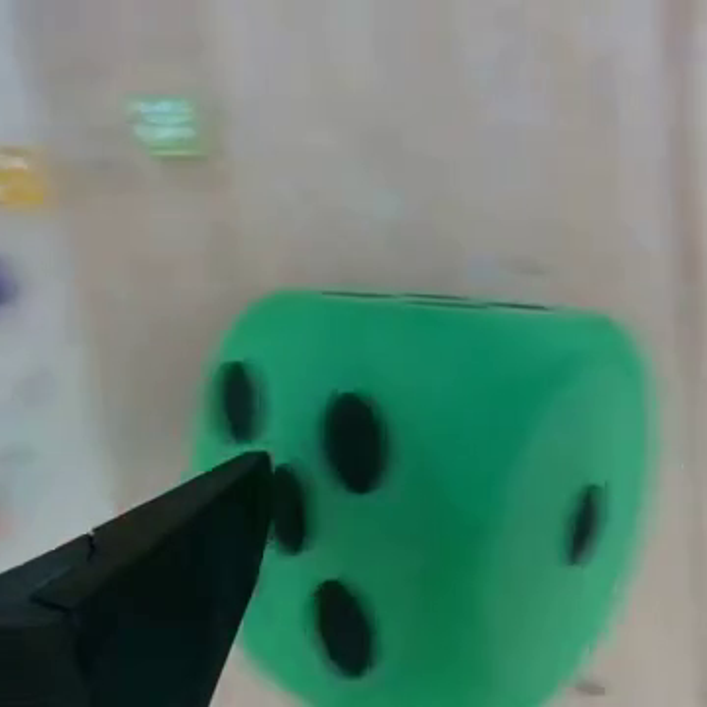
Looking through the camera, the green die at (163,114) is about 166 mm away.
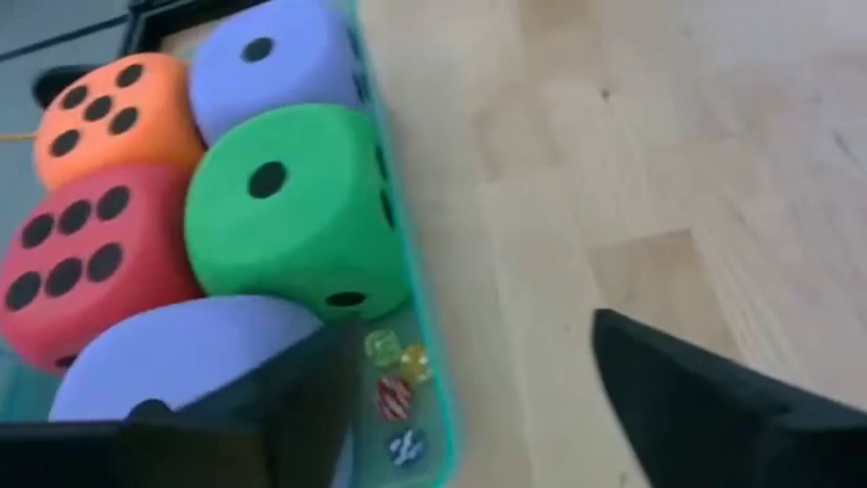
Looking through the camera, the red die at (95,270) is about 157 mm away.
